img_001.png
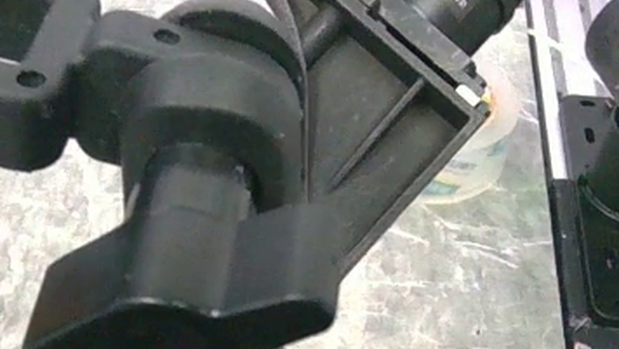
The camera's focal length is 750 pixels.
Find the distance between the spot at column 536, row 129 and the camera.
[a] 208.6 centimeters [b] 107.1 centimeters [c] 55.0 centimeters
c
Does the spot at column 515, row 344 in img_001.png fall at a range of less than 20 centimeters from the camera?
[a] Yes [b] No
b
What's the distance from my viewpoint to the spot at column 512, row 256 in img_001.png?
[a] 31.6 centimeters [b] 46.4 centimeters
b
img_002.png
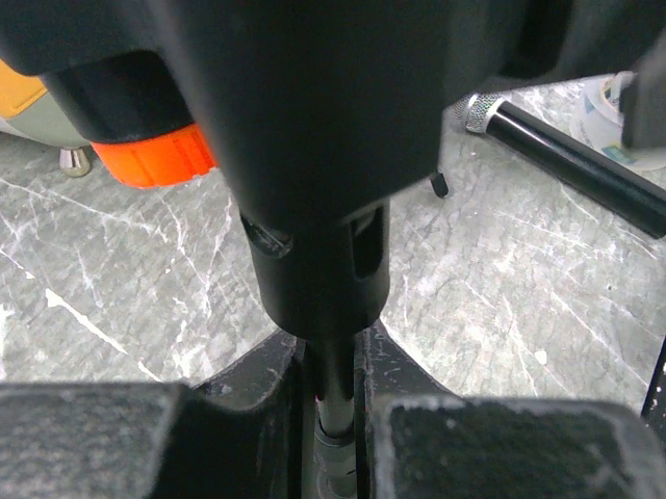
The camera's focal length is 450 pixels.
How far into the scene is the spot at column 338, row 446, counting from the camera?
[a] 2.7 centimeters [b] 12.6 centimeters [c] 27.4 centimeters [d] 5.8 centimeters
b
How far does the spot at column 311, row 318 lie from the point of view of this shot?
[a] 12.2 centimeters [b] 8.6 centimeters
b
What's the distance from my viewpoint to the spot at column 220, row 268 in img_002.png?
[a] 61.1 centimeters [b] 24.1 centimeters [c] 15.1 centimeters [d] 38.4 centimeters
d
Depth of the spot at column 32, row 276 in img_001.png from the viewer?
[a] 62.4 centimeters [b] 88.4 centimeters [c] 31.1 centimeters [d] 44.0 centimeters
d
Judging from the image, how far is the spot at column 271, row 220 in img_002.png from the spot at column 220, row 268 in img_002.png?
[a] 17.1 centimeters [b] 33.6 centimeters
b
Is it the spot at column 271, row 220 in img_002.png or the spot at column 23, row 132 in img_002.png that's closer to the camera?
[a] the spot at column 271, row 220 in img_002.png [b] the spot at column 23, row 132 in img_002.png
a
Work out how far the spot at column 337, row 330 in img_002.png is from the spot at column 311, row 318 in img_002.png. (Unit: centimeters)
0.7 centimeters
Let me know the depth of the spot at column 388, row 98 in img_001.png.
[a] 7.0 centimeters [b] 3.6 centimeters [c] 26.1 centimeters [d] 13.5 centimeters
c
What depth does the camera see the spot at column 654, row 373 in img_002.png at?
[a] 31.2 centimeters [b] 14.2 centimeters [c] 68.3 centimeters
a
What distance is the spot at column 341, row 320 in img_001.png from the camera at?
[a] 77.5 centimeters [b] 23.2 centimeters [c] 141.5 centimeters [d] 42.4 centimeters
d
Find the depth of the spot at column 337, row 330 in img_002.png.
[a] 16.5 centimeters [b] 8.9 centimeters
b
